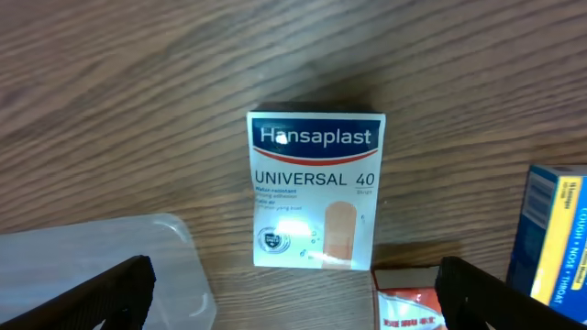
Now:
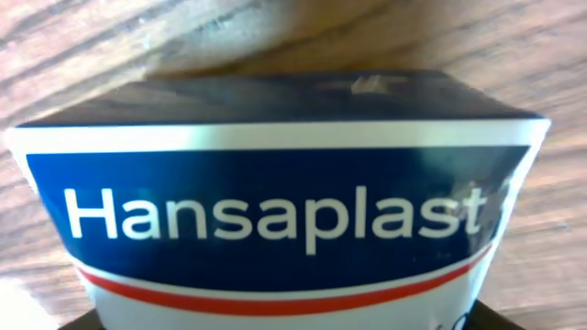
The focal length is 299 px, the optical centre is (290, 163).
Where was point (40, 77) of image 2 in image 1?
[227, 115]
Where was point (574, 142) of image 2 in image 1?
[442, 146]
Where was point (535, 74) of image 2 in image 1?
[420, 118]
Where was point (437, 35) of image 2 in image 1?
[381, 103]
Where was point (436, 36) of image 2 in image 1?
[380, 104]
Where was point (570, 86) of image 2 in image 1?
[434, 123]
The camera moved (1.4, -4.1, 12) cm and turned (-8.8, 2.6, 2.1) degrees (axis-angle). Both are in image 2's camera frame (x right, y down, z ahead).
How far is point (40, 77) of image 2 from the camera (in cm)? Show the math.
Same point in image 1: (227, 115)
Lens distortion: small
With the camera's turn undone = (227, 115) rotated by (8.8, -2.6, -2.1) degrees = (207, 68)
Parallax in x = 207 - 40 = 167 px
Pixels from centre = 207 - 290 = -83 px
Depth = (focal length * move right - pixels from centre * move ahead) / parallax = (299 * 1.4 - (-83) * 12) / 167 = (418.6 - (-996)) / 167 = 1414.6 / 167 = 8.5 cm
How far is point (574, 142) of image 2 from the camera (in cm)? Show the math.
Same point in image 1: (442, 146)
Lens distortion: small
With the camera's turn undone = (442, 146) rotated by (8.8, -2.6, -2.1) degrees = (427, 95)
Parallax in x = 427 - 574 = -147 px
Pixels from centre = 427 - 290 = 137 px
Depth = (focal length * move right - pixels from centre * move ahead) / parallax = (299 * 1.4 - 137 * 12) / (-147) = (418.6 - 1644) / (-147) = -1225.4 / (-147) = 8.3 cm
